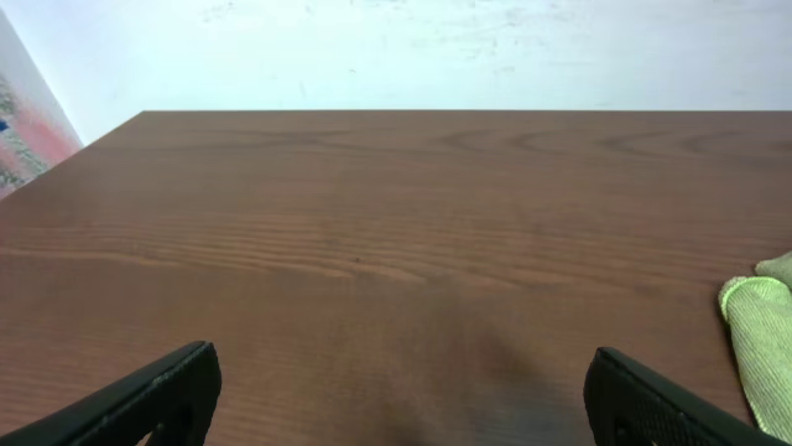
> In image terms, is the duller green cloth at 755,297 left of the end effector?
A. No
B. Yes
A
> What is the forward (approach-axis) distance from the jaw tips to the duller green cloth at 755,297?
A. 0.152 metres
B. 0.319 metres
A
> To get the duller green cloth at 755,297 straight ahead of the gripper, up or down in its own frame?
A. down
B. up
A
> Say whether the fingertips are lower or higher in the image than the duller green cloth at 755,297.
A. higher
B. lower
B
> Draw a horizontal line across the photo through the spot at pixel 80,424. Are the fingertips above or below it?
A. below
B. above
B
